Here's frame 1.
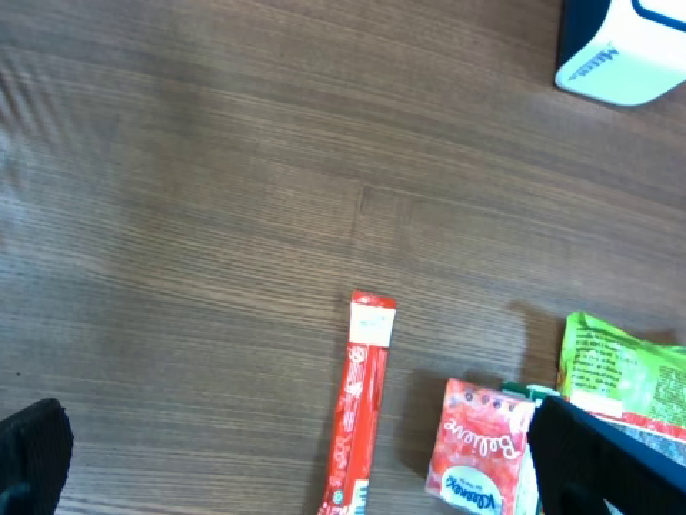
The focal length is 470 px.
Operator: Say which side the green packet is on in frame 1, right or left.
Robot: right
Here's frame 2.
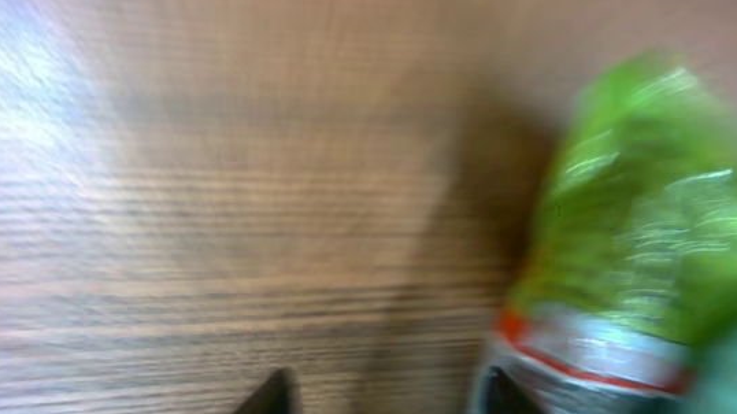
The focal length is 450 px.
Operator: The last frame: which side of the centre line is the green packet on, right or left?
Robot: right
